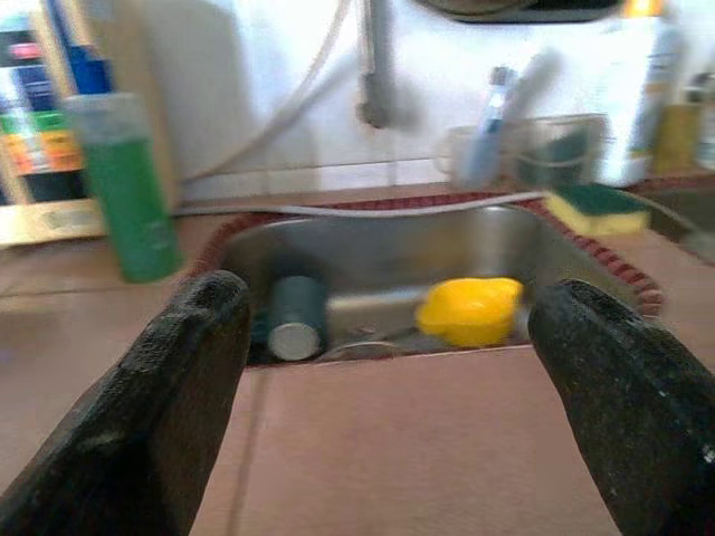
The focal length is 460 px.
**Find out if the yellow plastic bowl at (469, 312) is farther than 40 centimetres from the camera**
Yes

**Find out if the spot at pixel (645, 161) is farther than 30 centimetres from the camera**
Yes

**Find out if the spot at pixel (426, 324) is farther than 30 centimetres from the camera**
Yes

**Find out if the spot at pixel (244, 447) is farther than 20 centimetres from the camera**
Yes

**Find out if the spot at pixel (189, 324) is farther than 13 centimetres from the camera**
No

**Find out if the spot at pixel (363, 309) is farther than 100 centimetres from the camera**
No

